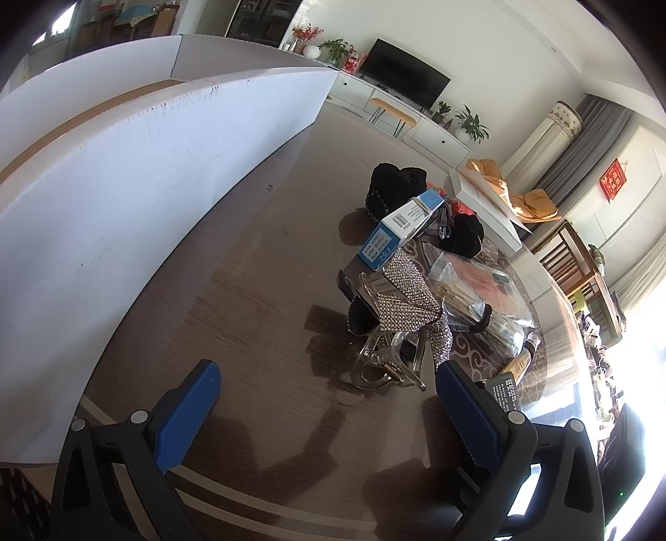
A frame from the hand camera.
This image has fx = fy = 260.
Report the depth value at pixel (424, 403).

Pixel (424, 403) appears at a camera distance of 16.3 cm.

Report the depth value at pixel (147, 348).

Pixel (147, 348) appears at a camera distance of 11.0 cm.

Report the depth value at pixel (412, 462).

Pixel (412, 462) appears at a camera distance of 13.4 cm.

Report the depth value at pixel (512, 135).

Pixel (512, 135) appears at a camera distance of 192.3 cm.

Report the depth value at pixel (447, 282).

Pixel (447, 282) appears at a camera distance of 20.1 cm.

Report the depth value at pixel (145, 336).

Pixel (145, 336) appears at a camera distance of 11.2 cm.

